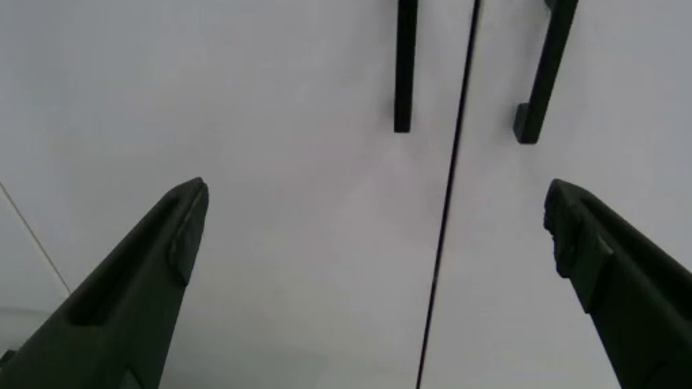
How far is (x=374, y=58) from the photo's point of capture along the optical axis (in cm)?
26.5

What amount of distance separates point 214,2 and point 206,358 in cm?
41.6

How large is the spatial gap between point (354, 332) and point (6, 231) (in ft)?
1.178

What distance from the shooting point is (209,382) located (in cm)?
56.4

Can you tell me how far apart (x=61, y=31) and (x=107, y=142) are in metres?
0.087

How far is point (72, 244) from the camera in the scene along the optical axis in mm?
434

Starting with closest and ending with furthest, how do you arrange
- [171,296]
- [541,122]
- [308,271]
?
[171,296]
[541,122]
[308,271]

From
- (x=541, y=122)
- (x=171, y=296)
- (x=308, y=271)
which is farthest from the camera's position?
(x=308, y=271)

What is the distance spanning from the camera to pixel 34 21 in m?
0.290

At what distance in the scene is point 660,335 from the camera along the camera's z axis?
7.5 centimetres

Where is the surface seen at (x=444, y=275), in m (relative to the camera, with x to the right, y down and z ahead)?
(0.082, 0.068, 0.369)

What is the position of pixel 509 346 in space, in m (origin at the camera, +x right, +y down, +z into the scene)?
(0.155, 0.144, 0.415)

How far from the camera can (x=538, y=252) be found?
1.095 feet

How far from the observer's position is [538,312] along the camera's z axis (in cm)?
37.8

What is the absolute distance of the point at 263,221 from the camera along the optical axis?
373 mm

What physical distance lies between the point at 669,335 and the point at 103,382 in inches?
3.60

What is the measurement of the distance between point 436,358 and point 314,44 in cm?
33.5

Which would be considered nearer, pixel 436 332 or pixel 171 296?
pixel 171 296

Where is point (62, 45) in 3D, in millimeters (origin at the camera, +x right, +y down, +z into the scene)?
(-191, -101, 299)

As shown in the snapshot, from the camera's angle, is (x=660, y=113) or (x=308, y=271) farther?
(x=308, y=271)

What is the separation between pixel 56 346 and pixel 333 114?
243mm

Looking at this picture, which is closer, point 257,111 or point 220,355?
point 257,111

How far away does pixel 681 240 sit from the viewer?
12.05 inches
